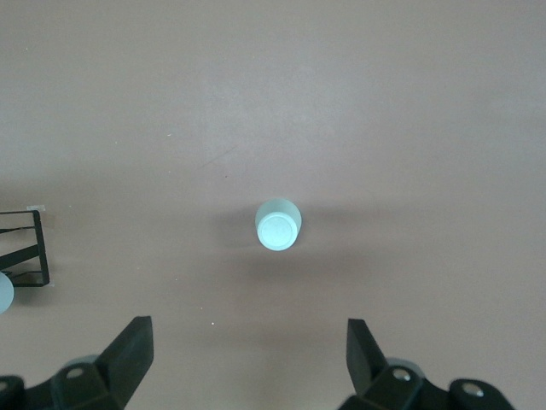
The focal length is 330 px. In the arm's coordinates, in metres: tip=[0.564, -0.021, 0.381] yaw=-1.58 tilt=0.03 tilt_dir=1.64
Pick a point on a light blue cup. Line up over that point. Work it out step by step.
Light blue cup: at (277, 215)
Where the gripper would land: (271, 225)
Error right in the image ≈ 0.008 m
Error up in the image ≈ 0.012 m
Image right, in the arm's axes = (cos(yaw), sin(yaw)) = (cos(-1.58), sin(-1.58)) = (-0.009, -1.000)
Image up, in the arm's axes = (-sin(yaw), cos(yaw)) = (1.000, -0.009)
Move = error right × image right + error up × image up = 0.008 × (-0.009, -1.000) + 0.012 × (1.000, -0.009) = (0.012, -0.008) m
New position = tip + move = (0.564, -0.021) + (0.012, -0.008) = (0.576, -0.029) m
Distance to move = √(0.012² + (-0.008)²) = 0.014 m
Lined up before moving (within 0.02 m)? 0.014 < 0.02, so yes
